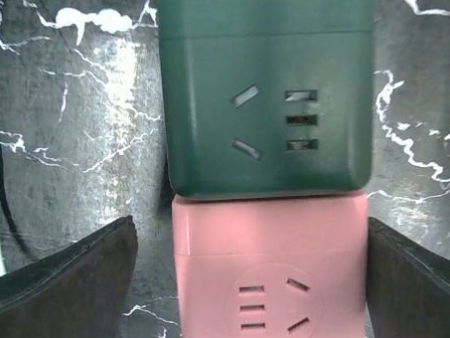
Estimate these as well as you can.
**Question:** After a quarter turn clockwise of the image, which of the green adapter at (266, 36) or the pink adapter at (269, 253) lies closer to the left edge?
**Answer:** the pink adapter

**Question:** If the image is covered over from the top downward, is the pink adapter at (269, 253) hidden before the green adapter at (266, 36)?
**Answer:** no

